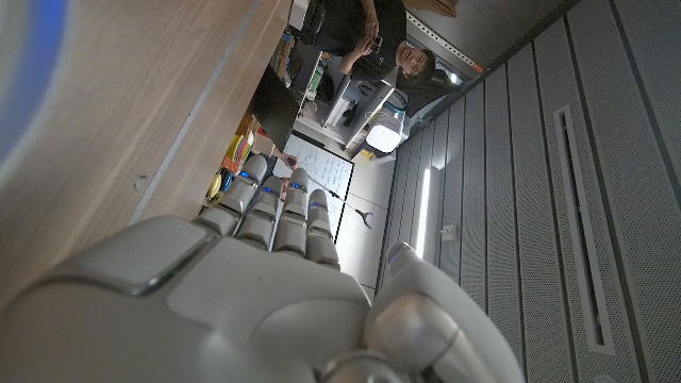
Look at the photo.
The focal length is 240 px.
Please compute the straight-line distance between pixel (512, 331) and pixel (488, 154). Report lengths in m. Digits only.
1.12

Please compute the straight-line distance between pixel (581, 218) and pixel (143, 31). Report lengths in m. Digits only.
1.68

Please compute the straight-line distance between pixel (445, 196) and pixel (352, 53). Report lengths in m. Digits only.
1.31

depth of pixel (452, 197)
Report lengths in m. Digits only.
1.97

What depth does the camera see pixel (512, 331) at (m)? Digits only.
1.25

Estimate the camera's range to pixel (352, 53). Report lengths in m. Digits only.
1.62

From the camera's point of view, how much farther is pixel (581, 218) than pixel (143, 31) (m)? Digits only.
0.97

